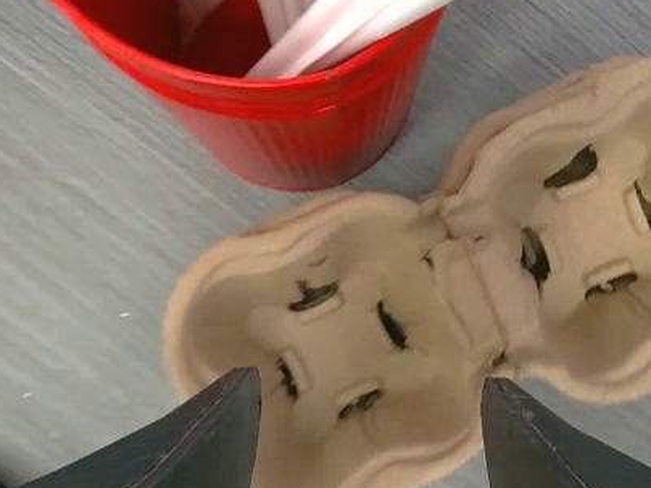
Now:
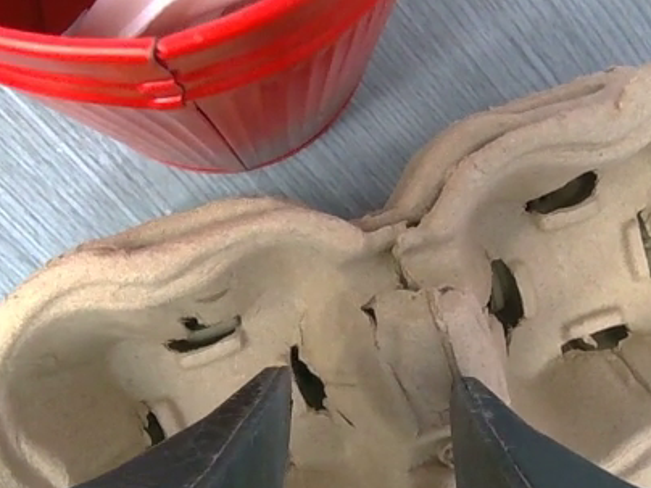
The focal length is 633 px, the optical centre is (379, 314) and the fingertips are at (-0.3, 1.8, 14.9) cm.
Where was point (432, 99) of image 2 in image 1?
[468, 104]
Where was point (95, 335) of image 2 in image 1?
[240, 299]
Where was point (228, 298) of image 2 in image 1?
[328, 264]
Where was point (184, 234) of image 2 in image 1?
[294, 219]
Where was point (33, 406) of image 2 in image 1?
[208, 346]
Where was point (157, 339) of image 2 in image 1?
[281, 302]
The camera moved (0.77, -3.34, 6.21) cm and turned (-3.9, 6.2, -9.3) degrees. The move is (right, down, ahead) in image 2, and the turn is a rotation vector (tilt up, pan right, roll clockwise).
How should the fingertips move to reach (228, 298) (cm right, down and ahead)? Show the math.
Same point in image 1: (328, 264)
Lens distortion: small
Without the rotation = (328, 264) rotated by (3.9, -6.2, 9.3) degrees = (270, 206)
Parallax in y = 206 - 298 = -92 px
Pixels from centre = 206 - 314 = -108 px
Depth = (focal length * move down - pixels from centre * move ahead) / parallax = (633 * (-3.34) - (-108) * 6.21) / (-92) = (-2114.22 - (-670.68)) / (-92) = -1443.54 / (-92) = 15.7 cm
Right of the camera = (x - centre x) * depth / focal length = (228 - 379) * 15.7 / 633 = -3.7 cm
Down from the camera = (y - centre y) * depth / focal length = (298 - 314) * 15.7 / 633 = -0.4 cm
Offset = (right, down, depth) - fingertips = (-3.7, -0.4, 15.7) - (-0.3, 1.8, 14.9) = (-3.4, -2.2, 0.8) cm
Between the fingers? no
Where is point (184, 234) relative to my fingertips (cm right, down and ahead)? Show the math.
Same point in image 1: (294, 219)
Lens distortion: small
Without the rotation = (294, 219) rotated by (3.9, -6.2, 9.3) degrees = (242, 154)
Parallax in y = 154 - 234 = -80 px
Pixels from centre = 154 - 314 = -160 px
Depth = (focal length * move down - pixels from centre * move ahead) / parallax = (633 * (-3.34) - (-160) * 6.21) / (-80) = (-2114.22 - (-993.6)) / (-80) = -1120.62 / (-80) = 14.0 cm
Right of the camera = (x - centre x) * depth / focal length = (184 - 379) * 14.0 / 633 = -4.3 cm
Down from the camera = (y - centre y) * depth / focal length = (234 - 314) * 14.0 / 633 = -1.8 cm
Offset = (right, down, depth) - fingertips = (-4.3, -1.8, 14.0) - (-0.3, 1.8, 14.9) = (-4.0, -3.6, -0.9) cm
Between the fingers? no
